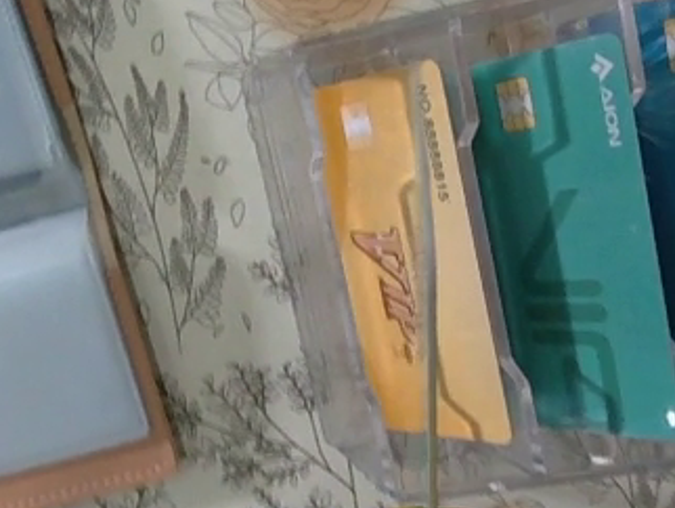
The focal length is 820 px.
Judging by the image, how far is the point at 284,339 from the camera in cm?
22.5

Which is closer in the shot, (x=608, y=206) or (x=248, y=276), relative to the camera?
(x=608, y=206)

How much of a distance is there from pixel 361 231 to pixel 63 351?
0.084 metres

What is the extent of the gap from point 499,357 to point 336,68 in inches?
3.22

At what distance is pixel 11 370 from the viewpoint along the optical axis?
21.9cm

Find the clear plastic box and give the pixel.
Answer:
[284, 217]

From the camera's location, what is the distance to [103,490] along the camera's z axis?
0.743 feet

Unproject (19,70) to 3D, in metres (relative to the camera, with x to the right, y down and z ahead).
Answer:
(-0.077, -0.045, 0.207)

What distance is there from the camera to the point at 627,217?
161 mm

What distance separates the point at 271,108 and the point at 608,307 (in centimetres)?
9.8

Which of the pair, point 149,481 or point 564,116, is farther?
point 149,481

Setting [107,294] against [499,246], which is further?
[107,294]

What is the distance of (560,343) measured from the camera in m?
0.181

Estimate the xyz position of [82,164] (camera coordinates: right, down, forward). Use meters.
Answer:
(-0.065, -0.023, 0.218)

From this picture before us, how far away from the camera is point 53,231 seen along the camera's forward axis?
213mm

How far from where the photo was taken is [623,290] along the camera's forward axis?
0.546 feet

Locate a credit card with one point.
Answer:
[424,322]

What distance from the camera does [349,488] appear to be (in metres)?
0.231

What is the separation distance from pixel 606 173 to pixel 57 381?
147mm
